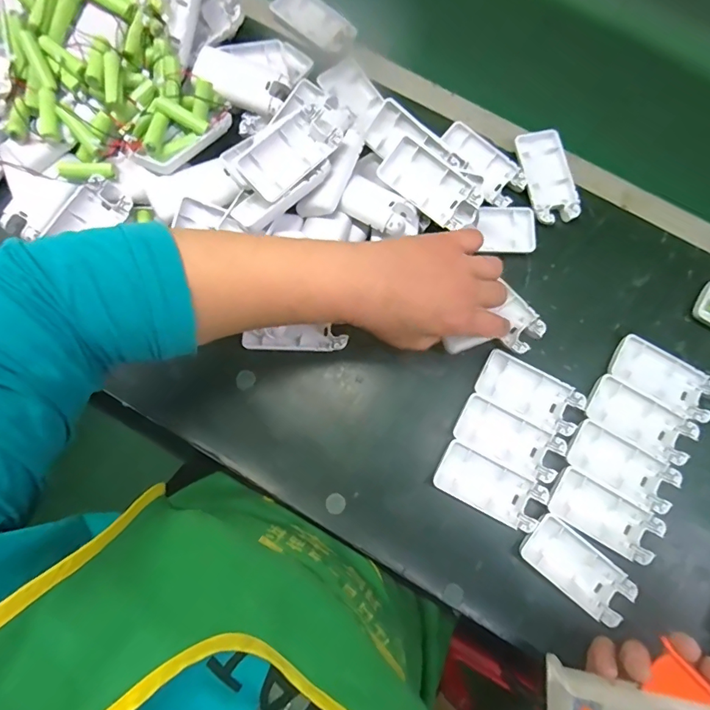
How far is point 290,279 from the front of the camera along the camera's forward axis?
29.9 cm

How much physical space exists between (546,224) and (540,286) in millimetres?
62

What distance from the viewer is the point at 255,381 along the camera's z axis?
1.378ft

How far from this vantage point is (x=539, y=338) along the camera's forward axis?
0.420 metres

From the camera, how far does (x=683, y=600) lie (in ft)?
1.278

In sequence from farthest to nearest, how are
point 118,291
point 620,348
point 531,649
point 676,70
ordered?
point 676,70
point 620,348
point 531,649
point 118,291

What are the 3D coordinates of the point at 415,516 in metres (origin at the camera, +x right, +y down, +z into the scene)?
(0.053, 0.142, 0.396)

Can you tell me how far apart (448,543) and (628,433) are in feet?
0.623

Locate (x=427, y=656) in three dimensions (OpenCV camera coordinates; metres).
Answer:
(0.074, 0.309, 0.461)

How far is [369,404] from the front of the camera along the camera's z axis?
0.419 m

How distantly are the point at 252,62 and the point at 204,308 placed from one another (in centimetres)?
30.8

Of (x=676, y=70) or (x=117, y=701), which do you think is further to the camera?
(x=676, y=70)

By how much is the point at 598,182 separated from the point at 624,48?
185mm

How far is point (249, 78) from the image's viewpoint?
44.8cm

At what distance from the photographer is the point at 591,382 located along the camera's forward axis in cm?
41.8

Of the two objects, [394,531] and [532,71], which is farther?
[532,71]

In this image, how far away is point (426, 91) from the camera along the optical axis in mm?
475

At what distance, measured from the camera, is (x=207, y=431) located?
1.375 ft

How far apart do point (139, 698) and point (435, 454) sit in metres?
0.275

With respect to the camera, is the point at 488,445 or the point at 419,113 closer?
the point at 488,445

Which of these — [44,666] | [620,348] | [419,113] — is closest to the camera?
[44,666]

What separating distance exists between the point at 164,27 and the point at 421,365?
40.6 centimetres

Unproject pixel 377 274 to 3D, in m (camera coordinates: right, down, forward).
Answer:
(0.016, -0.057, 0.318)
